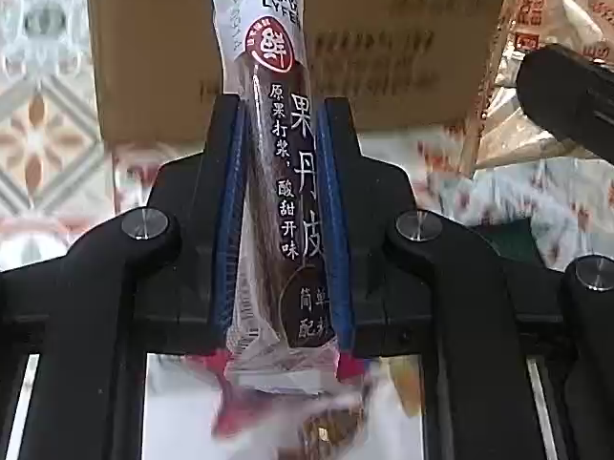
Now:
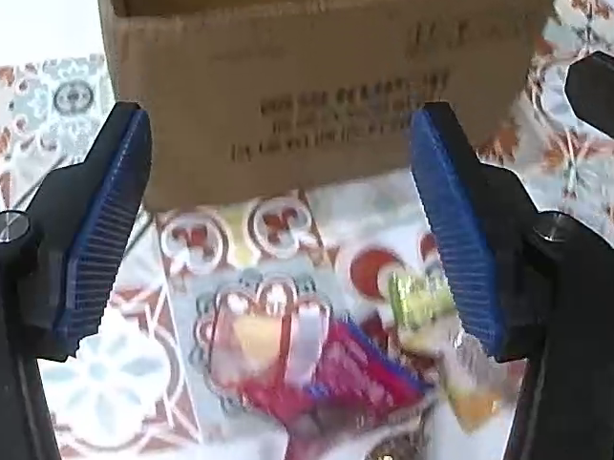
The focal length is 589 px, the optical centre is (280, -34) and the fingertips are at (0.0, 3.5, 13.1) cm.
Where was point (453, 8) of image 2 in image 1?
out of view
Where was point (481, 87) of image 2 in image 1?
[461, 58]
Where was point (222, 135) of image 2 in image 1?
[192, 68]
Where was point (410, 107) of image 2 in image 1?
[388, 67]
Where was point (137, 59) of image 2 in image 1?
out of view
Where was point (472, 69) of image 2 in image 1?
[454, 37]
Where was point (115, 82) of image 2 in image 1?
[90, 1]
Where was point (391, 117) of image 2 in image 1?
[368, 76]
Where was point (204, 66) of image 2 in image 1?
out of view
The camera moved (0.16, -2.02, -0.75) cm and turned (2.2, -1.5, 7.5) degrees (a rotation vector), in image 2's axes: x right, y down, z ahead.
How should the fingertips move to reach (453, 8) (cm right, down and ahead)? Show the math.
In image 1: out of view, so can't triangulate
Depth by eye ≈ 26.7 cm
Right of the camera ≈ 8.1 cm
Down from the camera ≈ 2.0 cm
From the fingertips = (right, down, depth) - fingertips = (8.1, 2.0, 26.7) - (0.0, 3.5, 13.1) = (8.1, -1.5, 13.6) cm
Is that point where the fingertips would close? no
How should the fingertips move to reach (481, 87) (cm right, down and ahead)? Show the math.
In image 1: (461, 58)
Lens distortion: too large to triangulate
Depth by eye ≈ 31.5 cm
Right of the camera ≈ 11.4 cm
Down from the camera ≈ 6.9 cm
From the fingertips = (right, down, depth) - fingertips = (11.4, 6.9, 31.5) - (0.0, 3.5, 13.1) = (11.4, 3.4, 18.4) cm
Is that point where the fingertips would close? no
